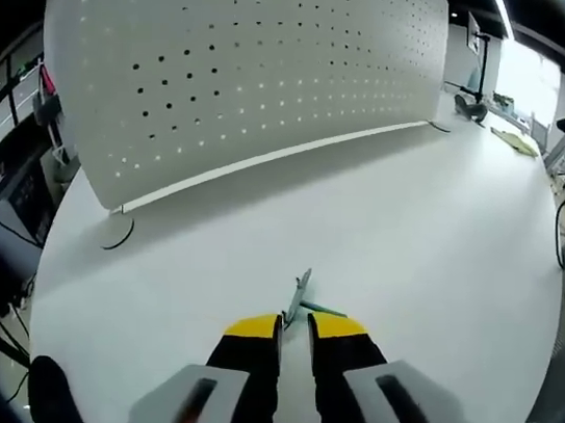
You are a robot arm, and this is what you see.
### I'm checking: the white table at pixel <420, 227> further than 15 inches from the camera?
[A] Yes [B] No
[B]

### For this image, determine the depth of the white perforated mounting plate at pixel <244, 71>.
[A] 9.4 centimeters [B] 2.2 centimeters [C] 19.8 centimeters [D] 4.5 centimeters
[C]

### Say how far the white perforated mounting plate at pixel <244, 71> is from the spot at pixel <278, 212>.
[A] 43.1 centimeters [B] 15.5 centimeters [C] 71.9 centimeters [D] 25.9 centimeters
[B]

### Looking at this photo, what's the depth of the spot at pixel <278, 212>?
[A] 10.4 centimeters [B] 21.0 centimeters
[B]

